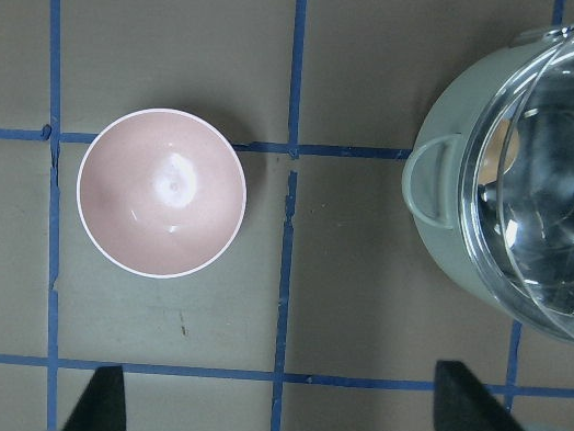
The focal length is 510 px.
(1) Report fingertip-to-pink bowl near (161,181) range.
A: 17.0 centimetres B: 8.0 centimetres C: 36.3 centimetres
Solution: C
